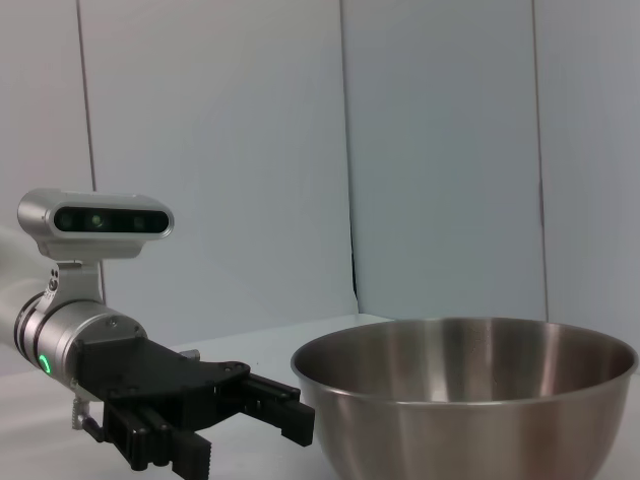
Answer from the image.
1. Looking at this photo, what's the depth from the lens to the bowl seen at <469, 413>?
32.2 cm
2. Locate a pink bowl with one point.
no pink bowl in this image
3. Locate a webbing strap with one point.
can't see any webbing strap
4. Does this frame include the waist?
no
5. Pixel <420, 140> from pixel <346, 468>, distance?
59.7 cm
